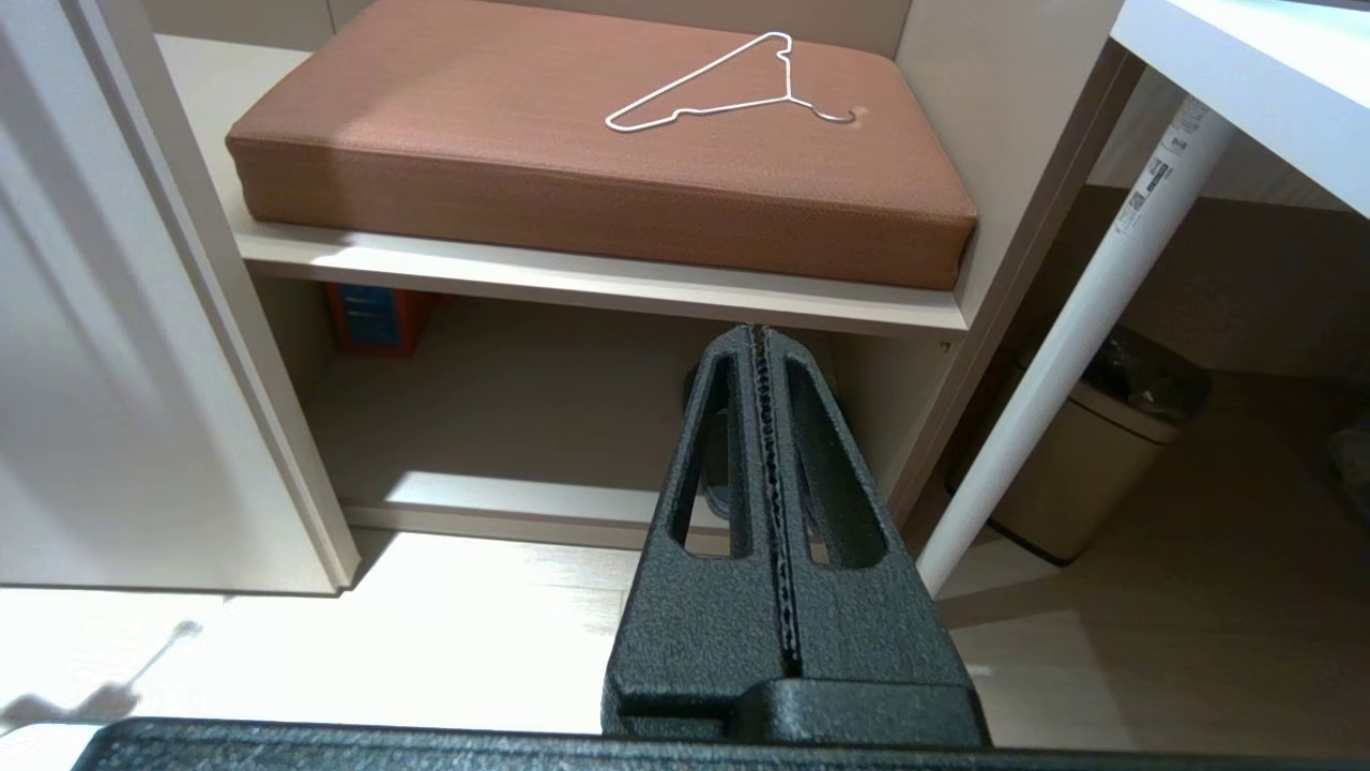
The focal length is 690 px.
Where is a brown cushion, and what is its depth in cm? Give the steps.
Position in the image: (430, 135)
Opposite edges: (261, 99), (951, 170)
Size in pixels = √((951 − 261)² + (170 − 99)²) = 694 px
Physical size ≈ 65.8 cm
Depth = focal length × physical size / size in pixels = 690 × 65.8 / 694 = 65.4 cm
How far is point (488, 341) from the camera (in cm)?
106.9
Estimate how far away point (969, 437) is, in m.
0.955
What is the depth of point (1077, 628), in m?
0.892
